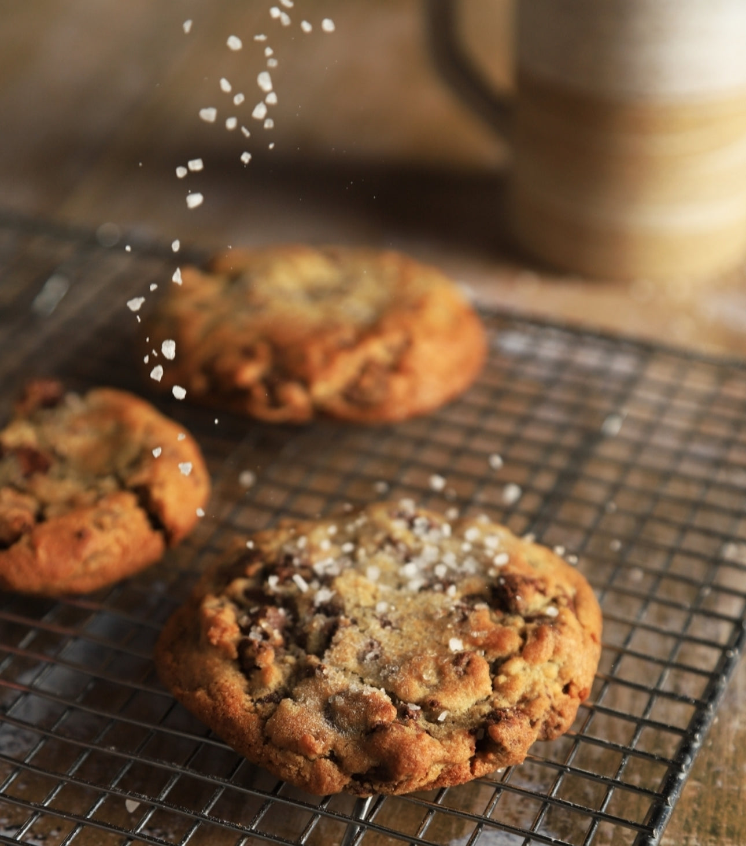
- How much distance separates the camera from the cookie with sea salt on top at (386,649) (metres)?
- It's 0.353 m away.
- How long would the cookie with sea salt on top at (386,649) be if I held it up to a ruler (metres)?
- Estimated 0.093 m.
